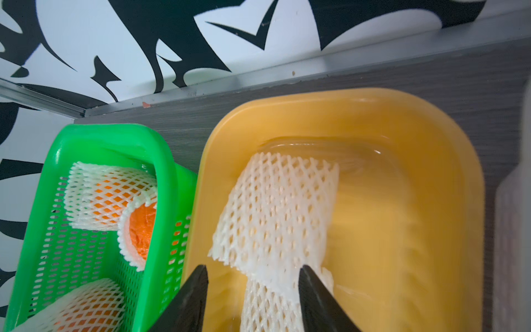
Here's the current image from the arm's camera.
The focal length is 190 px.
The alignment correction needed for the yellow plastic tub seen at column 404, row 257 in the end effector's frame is 4.2 inches right and 1.0 inches down.
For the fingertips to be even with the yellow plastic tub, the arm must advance 1.2 inches.
